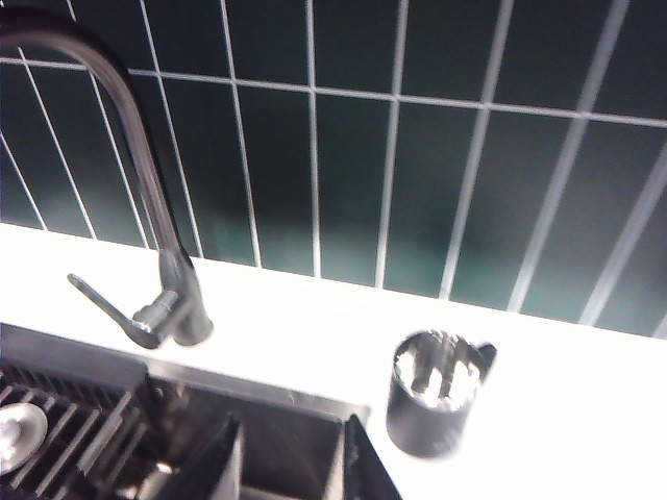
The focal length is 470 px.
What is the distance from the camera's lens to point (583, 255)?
46.9 centimetres

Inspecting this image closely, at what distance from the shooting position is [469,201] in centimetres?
46.3

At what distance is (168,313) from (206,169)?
0.160 metres

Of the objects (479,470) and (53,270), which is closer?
(479,470)

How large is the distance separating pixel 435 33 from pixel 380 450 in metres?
0.388

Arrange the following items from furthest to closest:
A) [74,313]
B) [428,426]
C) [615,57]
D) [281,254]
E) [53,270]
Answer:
[53,270]
[74,313]
[281,254]
[428,426]
[615,57]

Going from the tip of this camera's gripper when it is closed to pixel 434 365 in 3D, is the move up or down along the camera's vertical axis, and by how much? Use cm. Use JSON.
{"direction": "down", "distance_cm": 7.6}

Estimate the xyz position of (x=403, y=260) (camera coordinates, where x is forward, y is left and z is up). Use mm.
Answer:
(530, -72, -14)

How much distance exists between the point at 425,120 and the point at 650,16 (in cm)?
17.6

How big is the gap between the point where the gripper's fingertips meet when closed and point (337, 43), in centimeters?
36.9

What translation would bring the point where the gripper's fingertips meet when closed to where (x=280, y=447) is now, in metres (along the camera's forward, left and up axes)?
(0.459, 0.059, -0.195)

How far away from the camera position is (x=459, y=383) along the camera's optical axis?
455mm

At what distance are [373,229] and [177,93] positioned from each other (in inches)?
9.47

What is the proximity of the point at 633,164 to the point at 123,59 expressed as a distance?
47.2 cm

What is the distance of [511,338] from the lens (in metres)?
0.549

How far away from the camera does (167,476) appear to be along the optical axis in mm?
647

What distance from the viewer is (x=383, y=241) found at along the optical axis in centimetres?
51.9

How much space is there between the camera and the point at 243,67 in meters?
0.434

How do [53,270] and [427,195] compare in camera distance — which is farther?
[53,270]

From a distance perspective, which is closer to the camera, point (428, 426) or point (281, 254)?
point (428, 426)

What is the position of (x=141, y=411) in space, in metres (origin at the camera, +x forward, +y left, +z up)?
(0.547, 0.228, -0.188)

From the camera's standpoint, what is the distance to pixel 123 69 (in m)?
0.376

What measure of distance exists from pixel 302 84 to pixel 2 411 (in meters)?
0.517

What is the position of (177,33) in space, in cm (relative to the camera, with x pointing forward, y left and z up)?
(42.9, 14.6, 19.3)

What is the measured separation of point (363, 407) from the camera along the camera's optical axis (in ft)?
1.672

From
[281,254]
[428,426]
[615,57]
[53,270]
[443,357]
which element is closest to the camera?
[615,57]

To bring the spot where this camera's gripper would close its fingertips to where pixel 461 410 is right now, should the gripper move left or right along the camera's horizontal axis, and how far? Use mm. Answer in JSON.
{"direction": "right", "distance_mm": 112}
